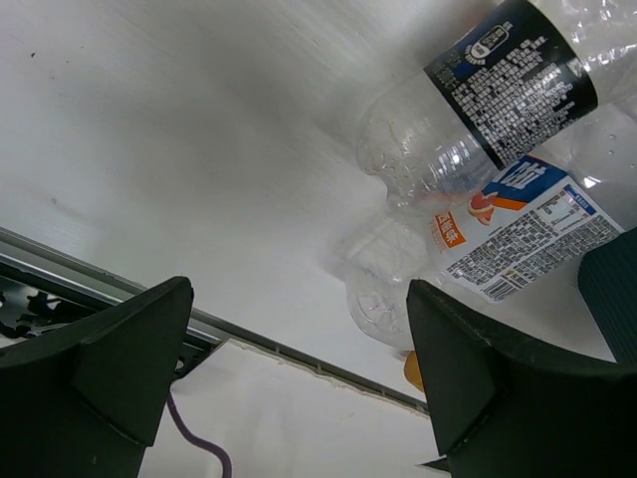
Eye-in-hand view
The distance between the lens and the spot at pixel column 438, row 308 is 4.4 in.
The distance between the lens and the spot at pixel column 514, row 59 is 5.5 in.
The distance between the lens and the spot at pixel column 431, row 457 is 22.3 in.
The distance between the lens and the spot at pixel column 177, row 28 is 6.9 in.
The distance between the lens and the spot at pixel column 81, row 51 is 7.2 in.
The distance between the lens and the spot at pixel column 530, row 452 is 2.6 in.
